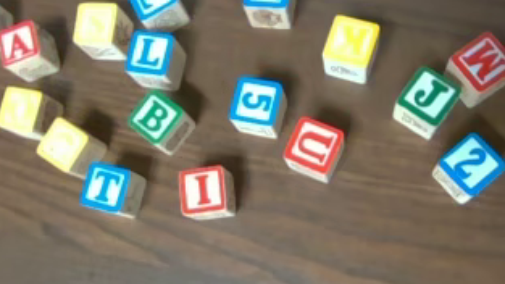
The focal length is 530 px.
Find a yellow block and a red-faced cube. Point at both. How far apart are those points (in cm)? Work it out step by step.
Yellow block: pixel (354, 37), depth ≈ 33.5 cm
Red-faced cube: pixel (313, 150), depth ≈ 33.0 cm
Difference in the image plane ≈ 7.8 cm
Depth difference = 33.5 - 33.0 = 0.5 cm
Straight-line distance = sqrt(difference in the image plane^2 + depth difference^2) = sqrt(7.8^2 + 0.5^2) = 7.8 cm
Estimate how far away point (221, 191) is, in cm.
33.6
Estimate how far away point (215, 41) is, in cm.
38.3
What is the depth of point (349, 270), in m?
0.346
